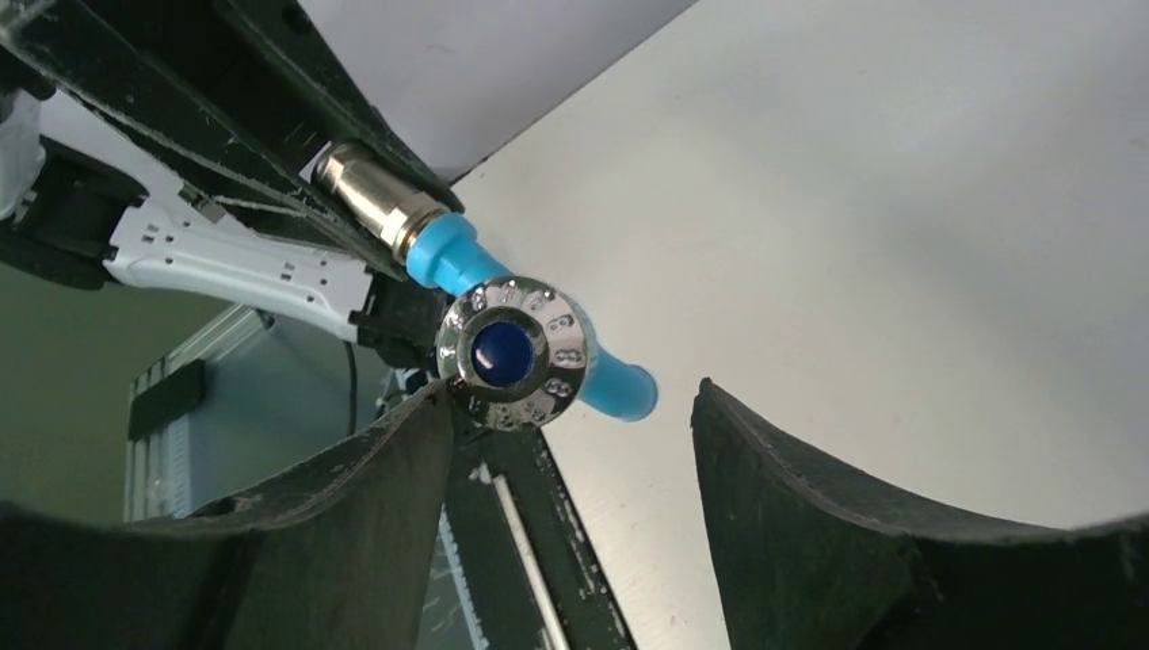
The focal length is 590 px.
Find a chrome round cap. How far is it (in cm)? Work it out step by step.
Position in the image: (516, 352)
Edges: (459, 297), (568, 406)
Span in pixels = sqrt((568 - 459)^2 + (406 - 297)^2) = 154 px
Real span: about 3.7 cm
Distance from the camera = focal length * real span / span in pixels = 590 * 3.7 / 154 = 14.2 cm
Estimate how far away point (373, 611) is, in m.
0.090
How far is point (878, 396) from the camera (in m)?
0.441
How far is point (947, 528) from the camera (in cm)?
6.2
